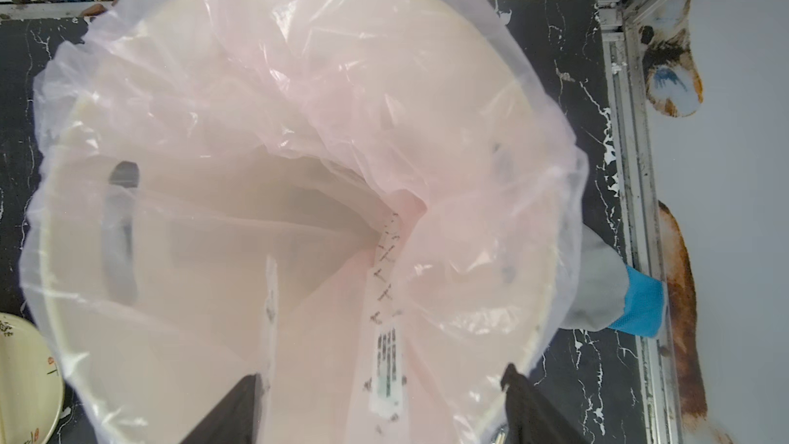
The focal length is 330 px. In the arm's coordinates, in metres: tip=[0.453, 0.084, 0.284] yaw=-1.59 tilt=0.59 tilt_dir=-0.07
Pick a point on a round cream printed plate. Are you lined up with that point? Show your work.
Round cream printed plate: pixel (31, 387)
Going straight down, the gripper lands at: (382, 349)
Error right in the image ~ -0.351 m
Error up in the image ~ -0.094 m
Image right, in the arm's axes = (cos(yaw), sin(yaw)) = (cos(-1.59), sin(-1.59)) = (-0.019, -1.000)
Image up, in the arm's axes = (-sin(yaw), cos(yaw)) = (1.000, -0.019)
Move = error right * image right + error up * image up = -0.351 * (-0.019, -1.000) + (-0.094) * (1.000, -0.019) = (-0.087, 0.353) m
Goal = tip + move = (0.453, 0.084) + (-0.087, 0.353) = (0.366, 0.437) m
Distance to move = sqrt((-0.087)**2 + 0.353**2) = 0.364 m
Lined up (within 0.02 m)? 0.364 >= 0.02, so no
